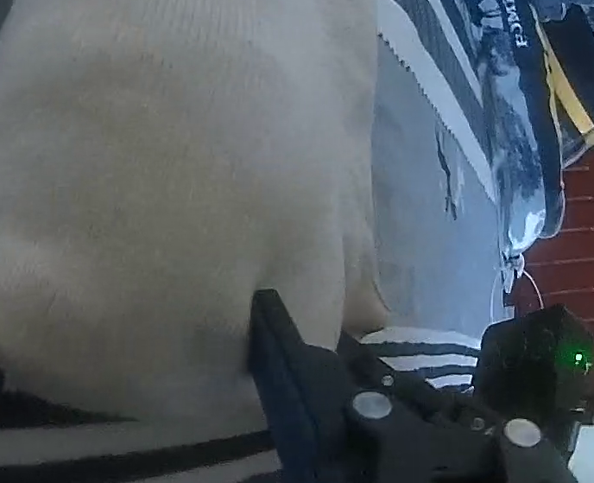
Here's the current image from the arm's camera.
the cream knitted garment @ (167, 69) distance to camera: 12 centimetres.
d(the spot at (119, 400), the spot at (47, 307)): 3 centimetres.
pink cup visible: No.
